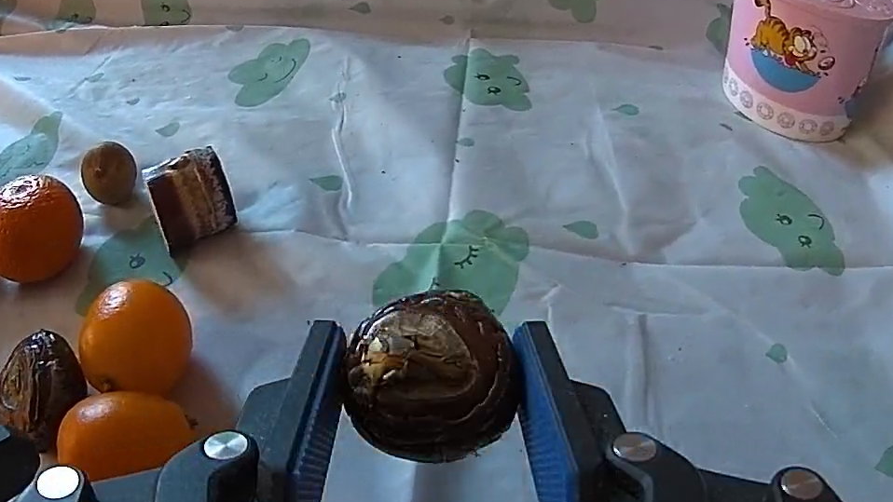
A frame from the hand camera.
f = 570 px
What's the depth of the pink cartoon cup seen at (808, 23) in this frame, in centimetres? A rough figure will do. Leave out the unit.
23
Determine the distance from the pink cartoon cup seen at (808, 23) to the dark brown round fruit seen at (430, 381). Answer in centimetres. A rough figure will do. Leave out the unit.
25
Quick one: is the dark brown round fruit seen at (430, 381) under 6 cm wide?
yes
